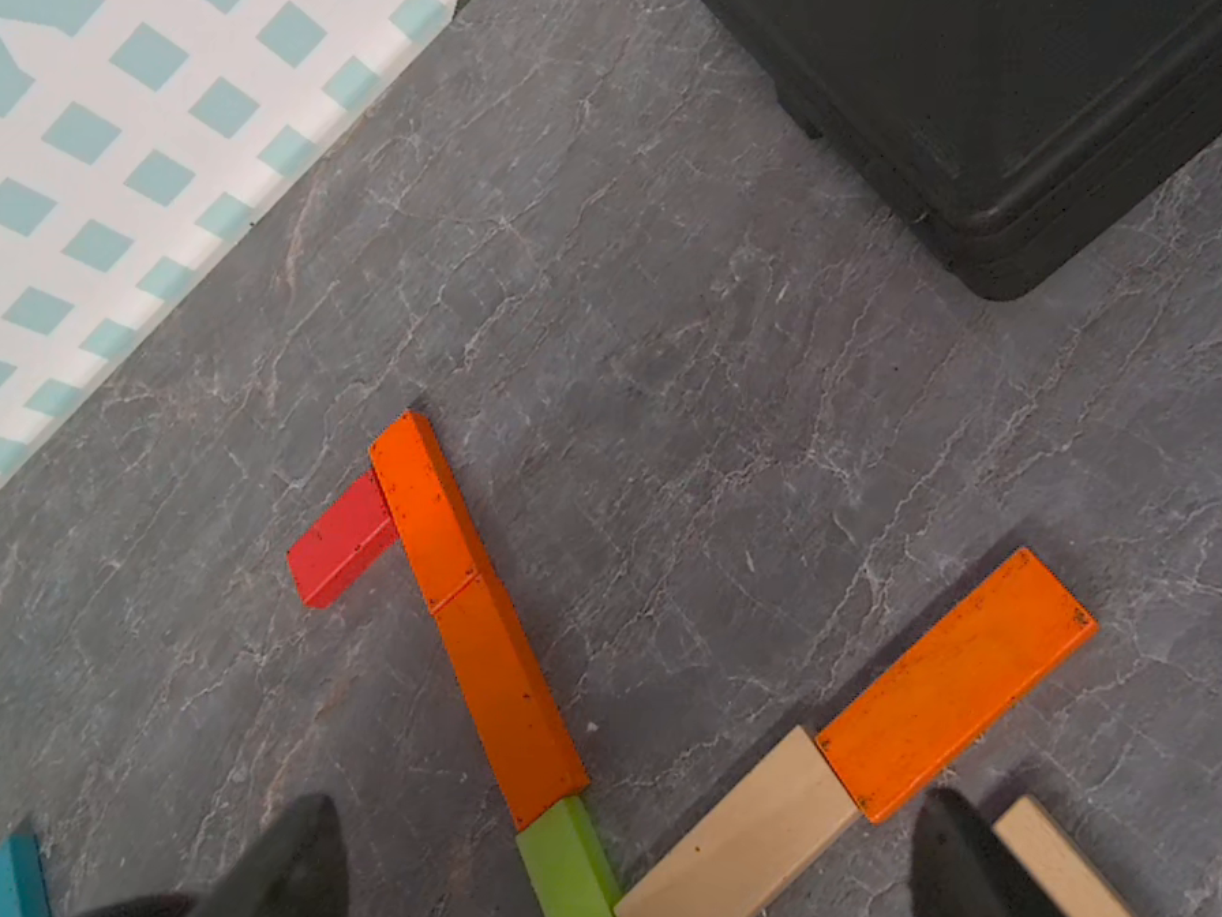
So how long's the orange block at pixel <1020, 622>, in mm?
~90 millimeters
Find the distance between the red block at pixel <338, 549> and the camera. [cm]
~43.1 centimeters
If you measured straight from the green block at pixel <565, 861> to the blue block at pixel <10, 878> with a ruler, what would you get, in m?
~0.336 meters
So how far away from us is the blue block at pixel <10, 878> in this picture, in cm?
~47.0 centimeters
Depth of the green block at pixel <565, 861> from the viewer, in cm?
~33.0 centimeters
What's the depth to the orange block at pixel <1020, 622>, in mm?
~280 millimeters
